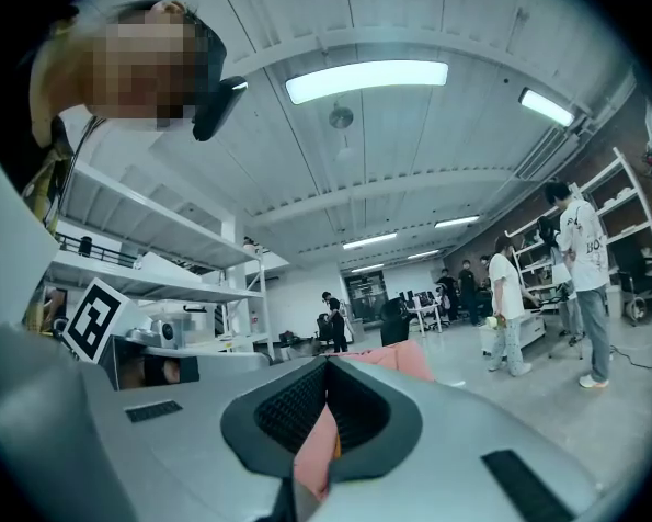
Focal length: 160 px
**Question:** The point at x=432, y=351 is how far from the camera?
**Answer:** Depth: 254 centimeters.

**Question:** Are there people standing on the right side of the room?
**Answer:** Yes, people are standing on the right side of the room.

**Question:** what depth is the spot near x=401, y=362 at
**Answer:** Looks like 79 centimeters.

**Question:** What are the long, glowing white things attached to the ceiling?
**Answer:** Ceiling lights

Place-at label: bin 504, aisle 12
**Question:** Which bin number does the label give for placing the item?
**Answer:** The label gives bin 504.

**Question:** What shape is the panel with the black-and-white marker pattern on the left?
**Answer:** The marker panel is square.

